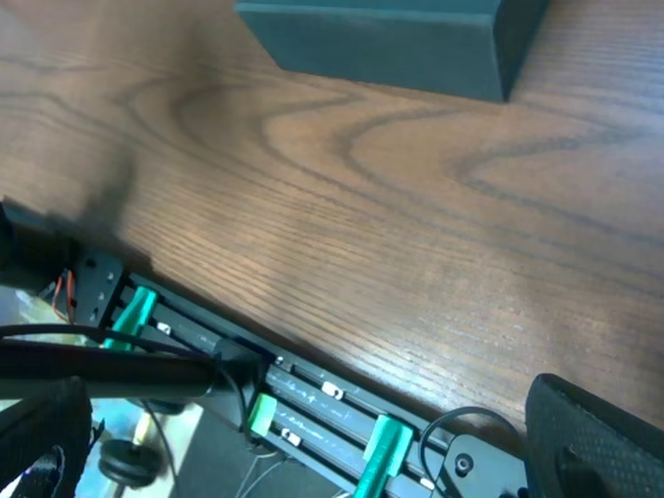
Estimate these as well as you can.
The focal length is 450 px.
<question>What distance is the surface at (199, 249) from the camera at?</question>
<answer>15.6 in</answer>
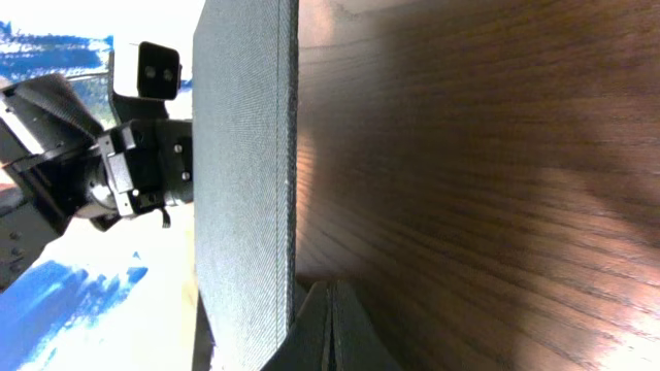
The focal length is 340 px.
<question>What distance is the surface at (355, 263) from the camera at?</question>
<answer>8.5 in</answer>
